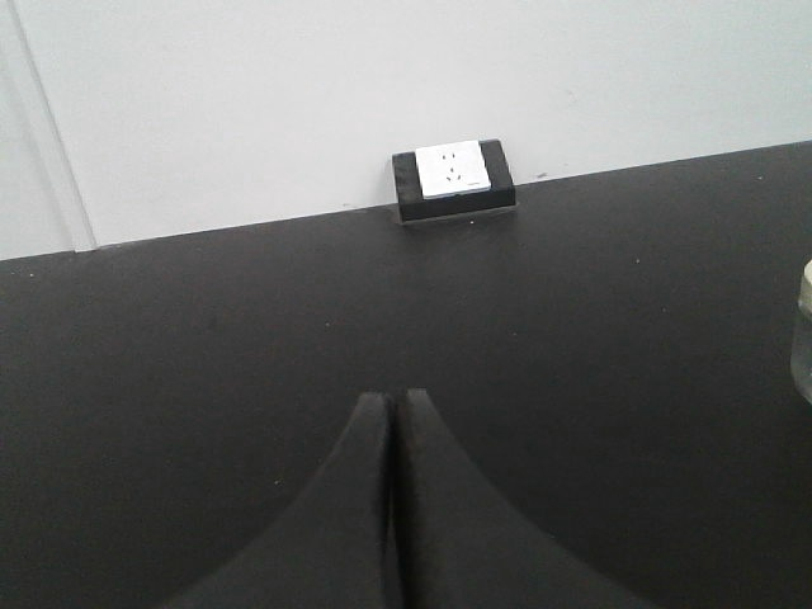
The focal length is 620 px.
Q: How far is it, along the gripper's heading, from the fingertips to the jar near (802, 335)? Roughly is fine.
A: For the fingertips to be even with the jar near (802, 335), the arm must advance 236 millimetres.
Q: In which direction and by how much should the end effector translate sideways to align with the jar near (802, 335)? Roughly is fine.
A: The left-right offset of the jar near (802, 335) with respect to the end effector is 253 millimetres right.
